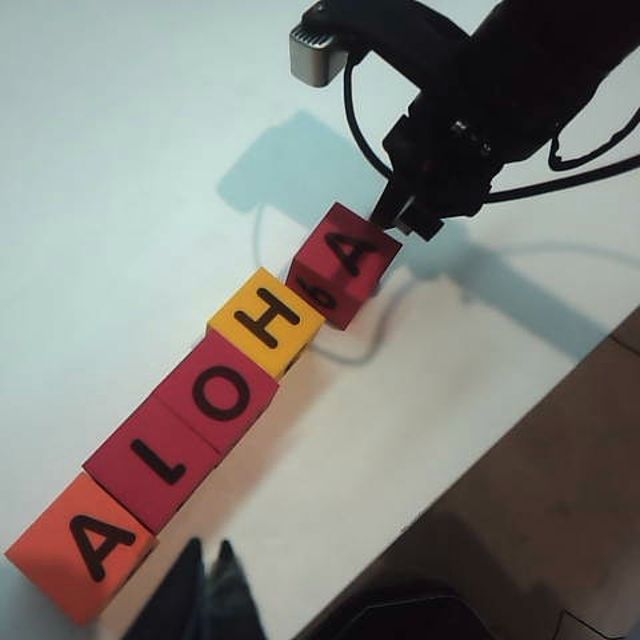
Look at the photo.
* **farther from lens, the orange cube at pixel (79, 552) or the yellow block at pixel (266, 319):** the yellow block
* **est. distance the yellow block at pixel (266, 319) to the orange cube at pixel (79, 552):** 6.1 in
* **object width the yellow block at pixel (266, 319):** 2.0 in
